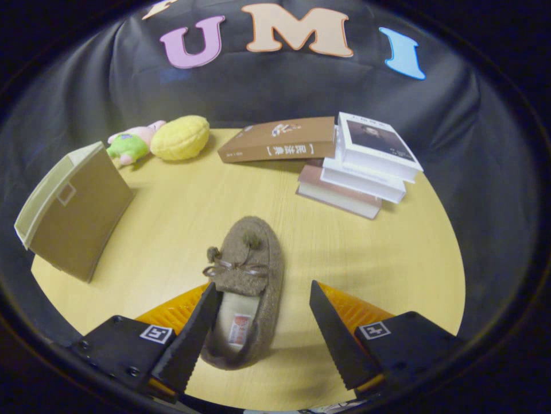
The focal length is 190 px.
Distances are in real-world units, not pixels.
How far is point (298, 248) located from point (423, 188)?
1.314 ft

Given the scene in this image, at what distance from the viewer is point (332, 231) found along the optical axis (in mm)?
315

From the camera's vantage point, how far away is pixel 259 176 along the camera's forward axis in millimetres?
408

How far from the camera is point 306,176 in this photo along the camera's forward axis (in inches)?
13.90

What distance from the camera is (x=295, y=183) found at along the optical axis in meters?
0.39

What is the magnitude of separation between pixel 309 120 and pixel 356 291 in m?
0.44

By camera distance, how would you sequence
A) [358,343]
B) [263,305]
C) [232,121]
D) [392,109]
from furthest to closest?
1. [232,121]
2. [392,109]
3. [263,305]
4. [358,343]

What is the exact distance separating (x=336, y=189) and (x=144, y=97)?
905mm

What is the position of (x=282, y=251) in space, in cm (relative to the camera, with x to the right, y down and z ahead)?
(1.2, 8.0, 29.0)

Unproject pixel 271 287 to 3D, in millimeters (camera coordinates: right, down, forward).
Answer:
(-4, 102, 193)

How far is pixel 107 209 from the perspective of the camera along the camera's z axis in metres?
0.27

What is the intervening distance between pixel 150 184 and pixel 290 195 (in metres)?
0.35

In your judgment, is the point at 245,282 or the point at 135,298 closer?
the point at 245,282

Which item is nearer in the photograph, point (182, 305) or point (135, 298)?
point (182, 305)

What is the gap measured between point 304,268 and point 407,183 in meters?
0.37

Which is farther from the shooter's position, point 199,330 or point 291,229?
point 291,229

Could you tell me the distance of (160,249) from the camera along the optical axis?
287 millimetres

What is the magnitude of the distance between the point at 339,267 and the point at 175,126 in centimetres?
52.1

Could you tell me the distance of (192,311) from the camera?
0.09m

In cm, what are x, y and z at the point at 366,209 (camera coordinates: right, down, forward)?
(17.0, 0.4, 32.4)

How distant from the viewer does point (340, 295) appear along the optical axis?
0.12 meters

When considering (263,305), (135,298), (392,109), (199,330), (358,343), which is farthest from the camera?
(392,109)

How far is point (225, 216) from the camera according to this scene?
336 millimetres
